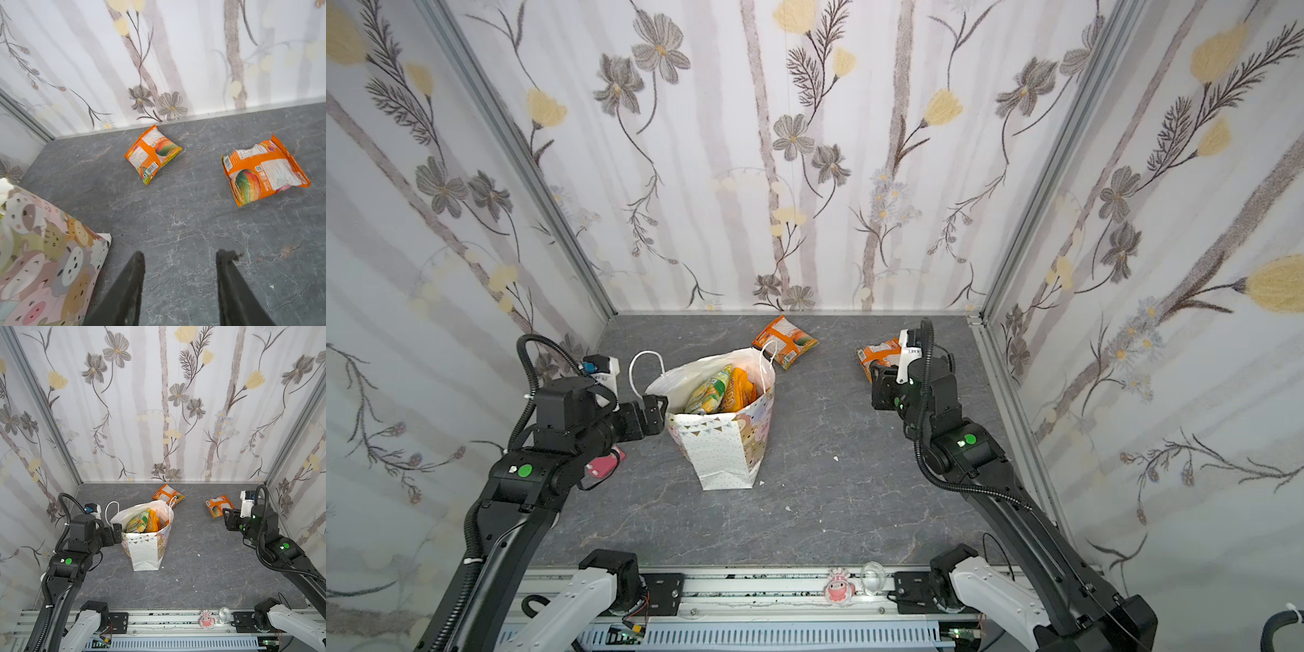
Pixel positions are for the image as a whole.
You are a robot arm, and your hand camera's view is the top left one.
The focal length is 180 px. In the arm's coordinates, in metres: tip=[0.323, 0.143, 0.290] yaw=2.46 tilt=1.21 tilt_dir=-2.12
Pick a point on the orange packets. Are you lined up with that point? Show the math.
Orange packets: pixel (153, 153)
Spot straight below the gripper: (234, 307)
Gap right in the image ≈ -0.148 m
Gap up in the image ≈ 0.315 m
Image right, in the arm's axes = (cos(yaw), sin(yaw)) = (cos(2.46), sin(2.46)) = (-0.777, 0.630)
Image up, in the arm's axes = (-sin(yaw), cos(yaw)) = (-0.630, -0.777)
Move = gap right · image right + gap up · image up = -0.148 · (-0.777, 0.630) + 0.315 · (-0.630, -0.777) = (-0.083, -0.338) m
New position = tip + move = (0.323, 0.143) + (-0.083, -0.338) = (0.240, -0.195) m
Length of the move = √((-0.083)² + (-0.338)²) = 0.348 m
Lined up (within 0.02 m)? 0.348 ≥ 0.02, so no
